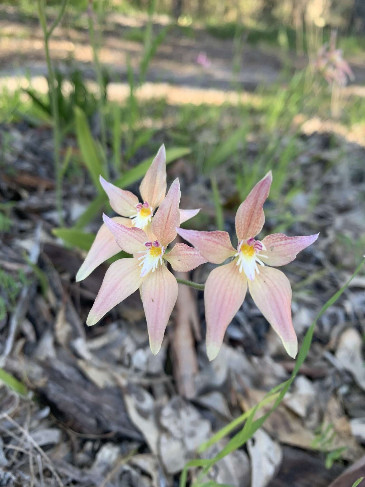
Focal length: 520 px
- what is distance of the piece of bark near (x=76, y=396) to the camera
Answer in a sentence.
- The piece of bark near (x=76, y=396) lies at roughly 0.161m from the camera.
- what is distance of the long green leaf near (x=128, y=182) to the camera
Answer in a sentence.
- The long green leaf near (x=128, y=182) lies at roughly 0.189m from the camera.
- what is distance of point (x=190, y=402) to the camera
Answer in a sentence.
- Point (x=190, y=402) lies at roughly 0.167m from the camera.
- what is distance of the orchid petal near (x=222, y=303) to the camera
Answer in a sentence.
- The orchid petal near (x=222, y=303) lies at roughly 0.120m from the camera.
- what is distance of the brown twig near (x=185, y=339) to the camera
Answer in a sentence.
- The brown twig near (x=185, y=339) lies at roughly 0.176m from the camera.
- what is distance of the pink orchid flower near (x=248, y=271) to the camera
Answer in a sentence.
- The pink orchid flower near (x=248, y=271) lies at roughly 0.123m from the camera.
